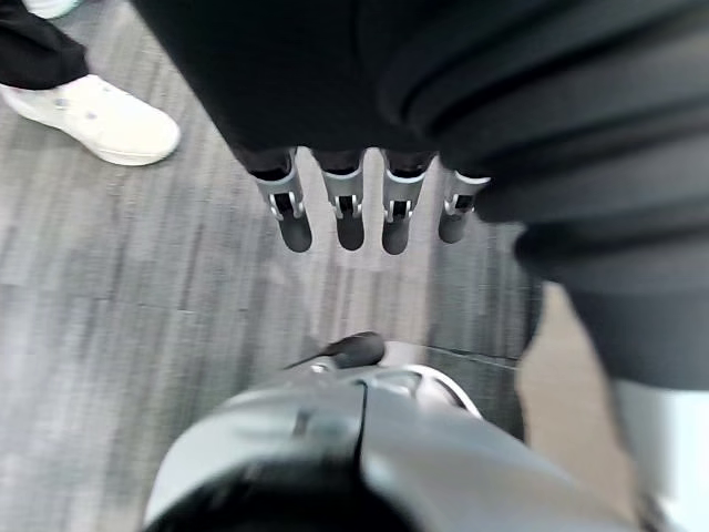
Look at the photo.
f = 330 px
Of the grey plank floor at (x=134, y=334) and pixel (x=261, y=147), the camera is farther from the grey plank floor at (x=134, y=334).
Depth comparison of pixel (x=677, y=502) and pixel (x=350, y=195): the farther is pixel (x=350, y=195).
Pixel (x=410, y=408) is at a depth of 0.154 meters.
The estimated distance from pixel (x=677, y=502) to the grey plank floor at (x=134, y=334) is 0.596 meters.
Pixel (x=54, y=409) lies at roughly 0.475 meters from the camera.
Measured from the camera, pixel (x=33, y=474) is 0.459 meters away.
